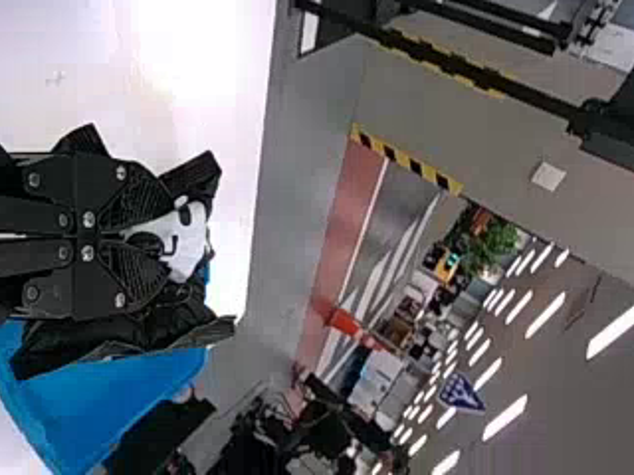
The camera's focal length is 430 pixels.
The surface at [373, 285] — depth, in m?
=> 6.42 meters.
Give the depth of the surface at [541, 444] relative to the camera. (in m)
=> 4.30 meters.
In this picture, how far from the camera is the surface at [426, 121], in m?
=> 2.46 meters.
Estimate how far the surface at [16, 26] lies from the surface at [553, 382] in the physical scene. (in m)
=> 5.73 meters.
What is the depth value of the surface at [335, 347], in m?
=> 6.55 meters.
What's the distance from my viewpoint to the surface at [553, 382], in m?
=> 4.89 meters.
Who is nearer to the camera, the surface at [16, 26] or the surface at [541, 327]?
=> The surface at [16, 26].
